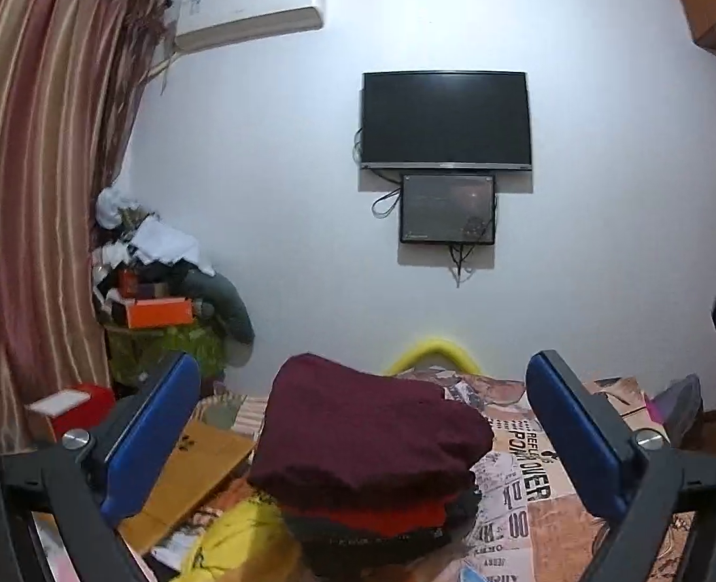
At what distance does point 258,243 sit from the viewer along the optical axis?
183.4cm

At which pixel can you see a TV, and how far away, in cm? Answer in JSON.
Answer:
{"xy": [445, 119], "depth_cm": 153.5}

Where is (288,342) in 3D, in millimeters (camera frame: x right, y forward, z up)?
(-329, 1869, -248)

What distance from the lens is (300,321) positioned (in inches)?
72.59

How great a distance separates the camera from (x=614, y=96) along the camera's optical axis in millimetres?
1419

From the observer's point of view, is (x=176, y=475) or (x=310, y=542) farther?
(x=176, y=475)

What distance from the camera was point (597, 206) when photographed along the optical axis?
1.51 m

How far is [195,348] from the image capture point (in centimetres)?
163.7

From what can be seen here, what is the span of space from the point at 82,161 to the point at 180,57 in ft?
2.78

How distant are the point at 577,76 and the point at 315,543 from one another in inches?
76.81

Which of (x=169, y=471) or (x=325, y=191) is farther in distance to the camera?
(x=325, y=191)

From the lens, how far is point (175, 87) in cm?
184.2

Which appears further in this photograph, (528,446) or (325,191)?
(325,191)

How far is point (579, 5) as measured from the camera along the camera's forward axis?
54.05 inches

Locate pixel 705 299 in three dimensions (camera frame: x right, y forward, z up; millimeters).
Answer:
(1721, 1438, -112)

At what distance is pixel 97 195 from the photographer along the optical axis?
5.485 feet

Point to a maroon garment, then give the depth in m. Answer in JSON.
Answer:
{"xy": [369, 428], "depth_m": 0.486}

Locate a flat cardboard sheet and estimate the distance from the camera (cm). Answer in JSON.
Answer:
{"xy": [192, 467], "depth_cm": 77.4}

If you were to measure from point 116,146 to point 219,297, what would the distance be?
1.02 metres

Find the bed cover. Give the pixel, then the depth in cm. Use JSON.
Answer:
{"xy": [526, 539], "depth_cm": 48.4}

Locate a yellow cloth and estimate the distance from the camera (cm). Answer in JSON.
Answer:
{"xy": [231, 552], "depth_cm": 48.5}

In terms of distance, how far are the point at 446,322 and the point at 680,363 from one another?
1.27m
